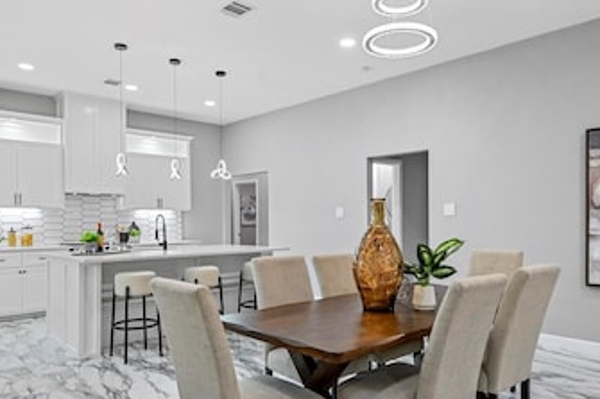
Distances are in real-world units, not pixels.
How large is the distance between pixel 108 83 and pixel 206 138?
2.48m

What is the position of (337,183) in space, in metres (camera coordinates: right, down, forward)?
(0.52, -0.21, 6.66)

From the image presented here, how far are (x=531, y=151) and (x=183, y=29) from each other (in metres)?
3.37

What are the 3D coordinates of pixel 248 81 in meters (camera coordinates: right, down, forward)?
(-0.61, -1.42, 6.12)

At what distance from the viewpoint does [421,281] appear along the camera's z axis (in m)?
2.72

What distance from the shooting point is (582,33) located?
171 inches

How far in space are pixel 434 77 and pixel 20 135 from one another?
17.7ft

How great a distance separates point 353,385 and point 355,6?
295 centimetres

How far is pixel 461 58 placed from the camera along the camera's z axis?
527cm

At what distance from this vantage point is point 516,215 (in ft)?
15.6

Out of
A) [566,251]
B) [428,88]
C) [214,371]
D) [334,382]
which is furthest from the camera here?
[428,88]

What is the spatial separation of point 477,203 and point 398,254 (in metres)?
2.78

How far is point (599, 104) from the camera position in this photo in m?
4.23

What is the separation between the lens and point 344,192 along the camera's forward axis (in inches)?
258

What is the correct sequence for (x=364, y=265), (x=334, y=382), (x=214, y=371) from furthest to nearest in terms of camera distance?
(x=364, y=265)
(x=334, y=382)
(x=214, y=371)

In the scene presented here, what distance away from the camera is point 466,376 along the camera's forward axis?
6.84 ft

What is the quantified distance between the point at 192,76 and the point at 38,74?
1.77m

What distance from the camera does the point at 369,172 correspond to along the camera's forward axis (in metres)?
6.28

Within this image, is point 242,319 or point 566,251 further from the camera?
point 566,251

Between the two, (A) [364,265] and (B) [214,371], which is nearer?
(B) [214,371]

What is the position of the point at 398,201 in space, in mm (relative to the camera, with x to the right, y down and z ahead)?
(1436, 33, 7144)

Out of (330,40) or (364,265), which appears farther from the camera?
(330,40)

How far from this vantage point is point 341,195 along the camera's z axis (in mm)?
6610
